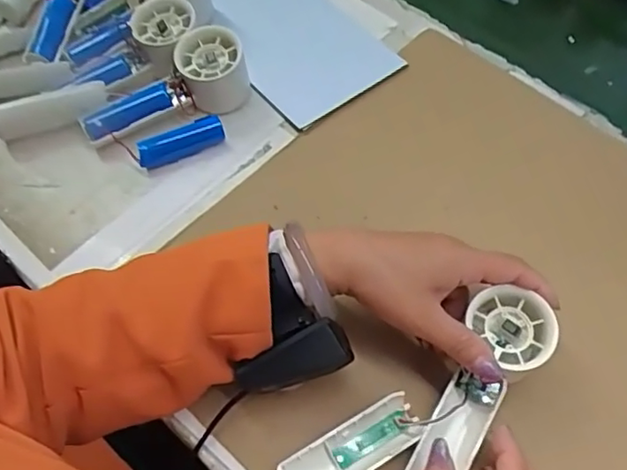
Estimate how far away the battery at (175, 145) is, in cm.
50.8
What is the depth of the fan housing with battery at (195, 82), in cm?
52.2
